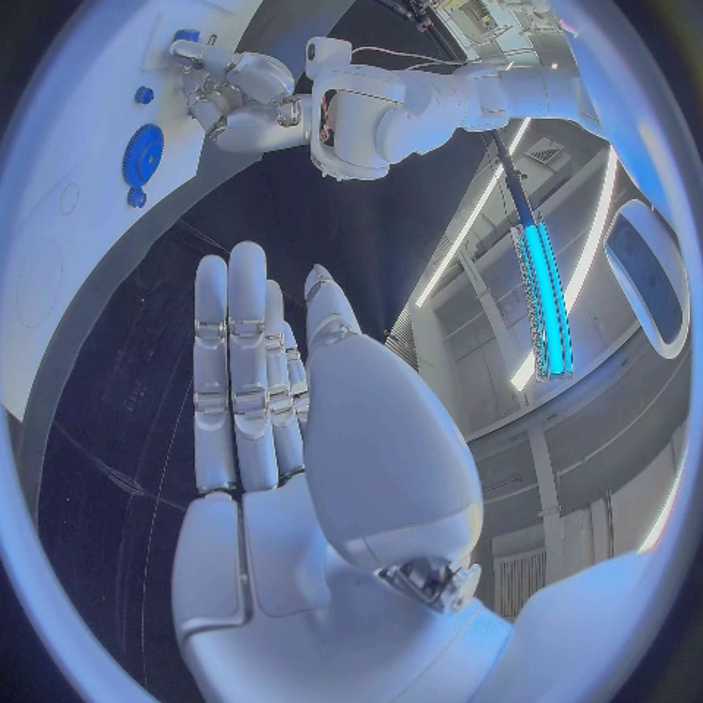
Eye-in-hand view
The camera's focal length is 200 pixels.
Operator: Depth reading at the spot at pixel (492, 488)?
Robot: approximately 186 centimeters
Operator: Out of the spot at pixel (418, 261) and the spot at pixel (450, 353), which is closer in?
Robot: the spot at pixel (418, 261)
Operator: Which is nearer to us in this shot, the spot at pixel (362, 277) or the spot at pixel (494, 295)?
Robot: the spot at pixel (362, 277)
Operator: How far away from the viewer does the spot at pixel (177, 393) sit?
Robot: approximately 55 centimeters
